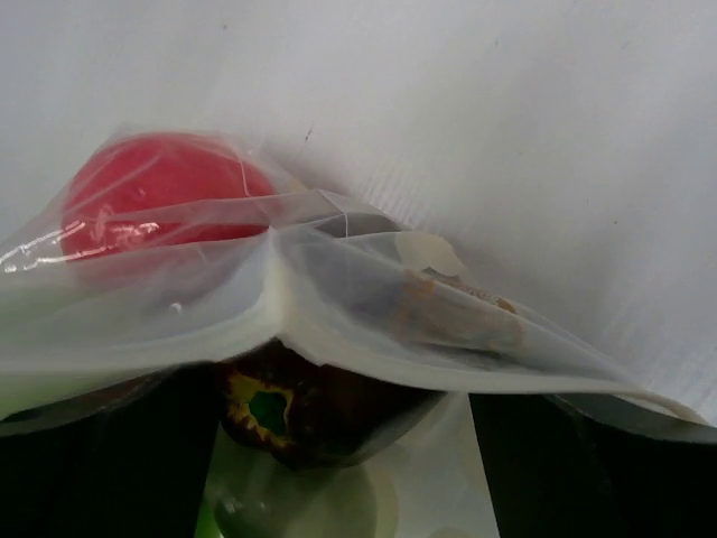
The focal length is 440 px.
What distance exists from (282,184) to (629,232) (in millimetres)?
139

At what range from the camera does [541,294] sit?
15.6 centimetres

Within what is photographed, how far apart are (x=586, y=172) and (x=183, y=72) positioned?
21.4cm

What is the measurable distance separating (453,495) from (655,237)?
10.6cm

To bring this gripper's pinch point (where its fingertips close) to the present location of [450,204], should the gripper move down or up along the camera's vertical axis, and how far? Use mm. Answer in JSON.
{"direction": "up", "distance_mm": 47}

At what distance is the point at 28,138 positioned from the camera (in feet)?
1.026

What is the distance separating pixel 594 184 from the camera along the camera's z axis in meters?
0.150

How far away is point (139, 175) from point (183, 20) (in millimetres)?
145

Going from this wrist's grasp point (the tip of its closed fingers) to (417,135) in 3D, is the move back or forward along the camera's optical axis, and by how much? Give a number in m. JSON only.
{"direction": "forward", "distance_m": 0.030}

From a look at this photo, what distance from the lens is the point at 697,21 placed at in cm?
13.8

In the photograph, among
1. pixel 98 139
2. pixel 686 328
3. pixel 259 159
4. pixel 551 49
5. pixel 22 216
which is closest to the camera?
pixel 686 328

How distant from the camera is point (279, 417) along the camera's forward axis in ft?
0.364

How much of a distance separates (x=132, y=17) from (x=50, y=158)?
11.2cm

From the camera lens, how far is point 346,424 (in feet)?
0.366

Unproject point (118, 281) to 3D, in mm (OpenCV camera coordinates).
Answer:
(-81, 3, 146)

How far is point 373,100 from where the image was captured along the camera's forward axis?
189 millimetres

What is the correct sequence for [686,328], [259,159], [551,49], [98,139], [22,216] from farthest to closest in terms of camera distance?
[22,216], [98,139], [259,159], [551,49], [686,328]

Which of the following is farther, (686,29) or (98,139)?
(98,139)

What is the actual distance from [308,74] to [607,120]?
129 mm

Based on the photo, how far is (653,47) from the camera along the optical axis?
143 mm

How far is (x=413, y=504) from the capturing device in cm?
17.4

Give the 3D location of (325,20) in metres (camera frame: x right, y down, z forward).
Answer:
(-0.015, -0.117, 0.202)

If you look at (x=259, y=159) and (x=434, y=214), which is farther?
(x=259, y=159)

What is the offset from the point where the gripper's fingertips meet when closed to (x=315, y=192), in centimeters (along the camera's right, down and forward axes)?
(-1.5, -5.5, 4.3)

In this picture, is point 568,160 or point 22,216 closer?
point 568,160

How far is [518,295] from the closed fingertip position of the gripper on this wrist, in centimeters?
6.4

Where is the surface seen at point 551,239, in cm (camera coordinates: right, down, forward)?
(6.8, -1.2, 15.5)
